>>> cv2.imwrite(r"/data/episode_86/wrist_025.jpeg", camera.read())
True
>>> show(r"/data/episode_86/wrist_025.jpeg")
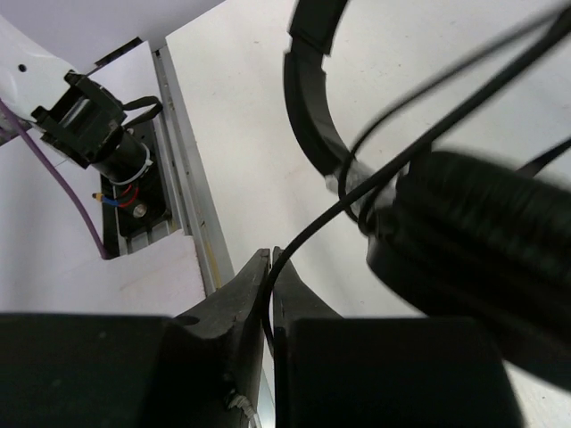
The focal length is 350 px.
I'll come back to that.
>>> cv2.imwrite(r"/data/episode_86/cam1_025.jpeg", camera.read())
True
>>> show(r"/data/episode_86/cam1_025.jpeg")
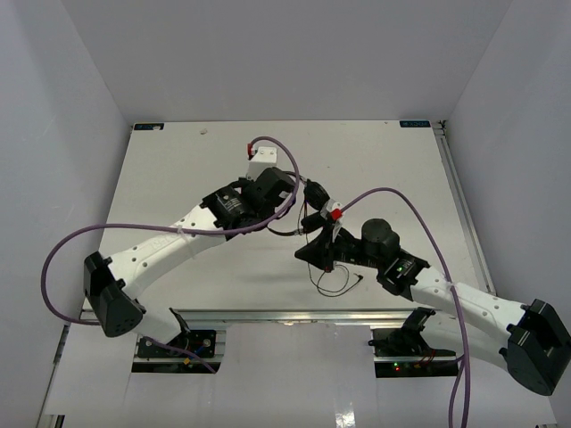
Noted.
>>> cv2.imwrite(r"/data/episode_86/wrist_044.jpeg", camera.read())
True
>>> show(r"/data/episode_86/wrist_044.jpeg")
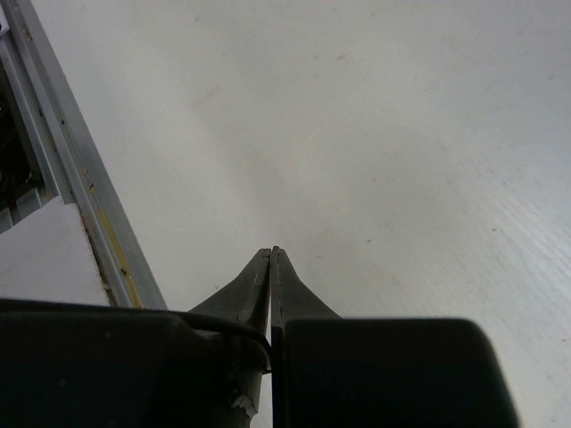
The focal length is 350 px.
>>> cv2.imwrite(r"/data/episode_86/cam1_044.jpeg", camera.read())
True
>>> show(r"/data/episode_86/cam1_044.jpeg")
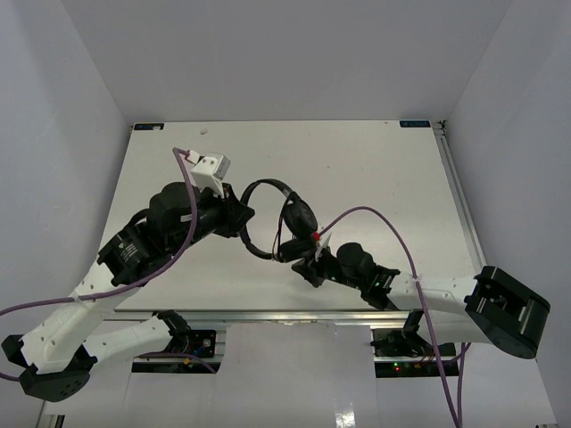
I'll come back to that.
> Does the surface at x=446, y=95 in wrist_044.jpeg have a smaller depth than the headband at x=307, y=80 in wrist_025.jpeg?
nope
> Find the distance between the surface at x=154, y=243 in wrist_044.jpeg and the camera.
25.3 cm
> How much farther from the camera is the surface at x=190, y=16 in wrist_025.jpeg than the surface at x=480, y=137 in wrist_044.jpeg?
41.0 cm
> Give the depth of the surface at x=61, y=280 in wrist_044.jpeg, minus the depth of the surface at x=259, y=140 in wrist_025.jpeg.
-16.7 cm
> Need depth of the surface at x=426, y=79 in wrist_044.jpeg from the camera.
24.3 cm
